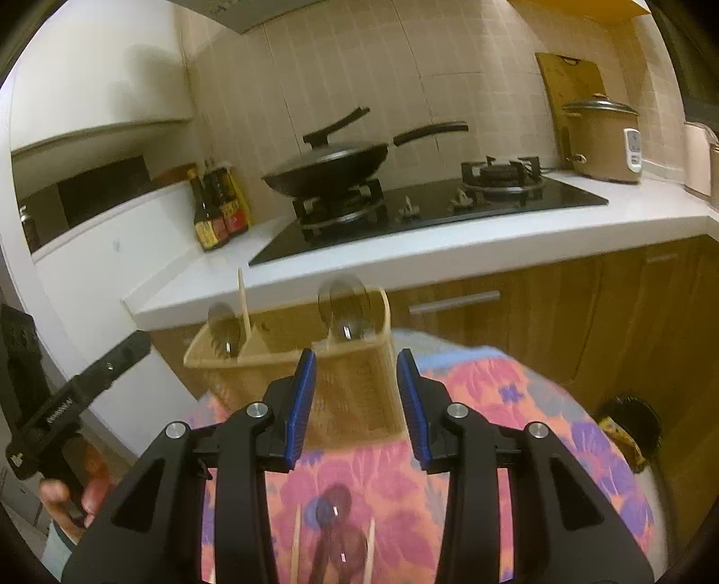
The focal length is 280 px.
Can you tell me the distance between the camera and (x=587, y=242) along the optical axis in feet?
1.033

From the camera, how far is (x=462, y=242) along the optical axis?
0.353 m

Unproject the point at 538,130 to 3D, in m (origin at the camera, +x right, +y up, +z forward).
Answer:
(0.632, 0.566, 0.692)

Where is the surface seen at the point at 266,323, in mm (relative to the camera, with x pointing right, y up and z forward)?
(-90, -31, 259)

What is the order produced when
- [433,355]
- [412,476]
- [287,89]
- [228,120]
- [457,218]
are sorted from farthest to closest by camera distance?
1. [228,120]
2. [287,89]
3. [457,218]
4. [433,355]
5. [412,476]

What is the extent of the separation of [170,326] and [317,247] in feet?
1.205

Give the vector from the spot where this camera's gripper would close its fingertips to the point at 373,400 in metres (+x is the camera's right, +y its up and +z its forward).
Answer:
(0.011, -0.054, 0.088)

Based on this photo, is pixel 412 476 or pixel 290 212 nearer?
pixel 412 476

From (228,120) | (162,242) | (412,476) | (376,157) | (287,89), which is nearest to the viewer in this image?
(412,476)

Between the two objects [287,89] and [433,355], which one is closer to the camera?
[433,355]

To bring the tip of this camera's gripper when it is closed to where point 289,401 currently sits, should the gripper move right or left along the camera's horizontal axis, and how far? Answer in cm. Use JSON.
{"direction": "left", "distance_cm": 2.3}

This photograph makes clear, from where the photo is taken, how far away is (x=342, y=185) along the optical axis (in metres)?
0.569

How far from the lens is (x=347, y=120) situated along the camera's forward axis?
1.757 ft

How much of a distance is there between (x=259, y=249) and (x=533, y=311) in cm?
58.1

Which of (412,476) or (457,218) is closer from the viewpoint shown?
(412,476)

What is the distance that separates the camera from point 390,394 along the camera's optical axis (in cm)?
21.5

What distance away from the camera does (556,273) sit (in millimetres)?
363

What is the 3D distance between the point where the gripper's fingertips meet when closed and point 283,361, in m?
0.081

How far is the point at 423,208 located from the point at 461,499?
0.521 meters

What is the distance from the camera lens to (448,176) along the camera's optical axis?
0.838 m

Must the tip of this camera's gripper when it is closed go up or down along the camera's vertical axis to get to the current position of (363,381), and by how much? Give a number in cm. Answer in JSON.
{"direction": "down", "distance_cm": 3.1}

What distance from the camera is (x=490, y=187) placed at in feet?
1.770

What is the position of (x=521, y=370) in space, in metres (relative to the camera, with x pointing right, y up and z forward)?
(0.192, -0.092, 0.275)

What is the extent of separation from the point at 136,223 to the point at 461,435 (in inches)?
31.90

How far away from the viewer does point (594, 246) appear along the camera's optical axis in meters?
0.316

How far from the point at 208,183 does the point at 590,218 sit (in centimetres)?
99.8

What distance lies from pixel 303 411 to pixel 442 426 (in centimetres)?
4.5
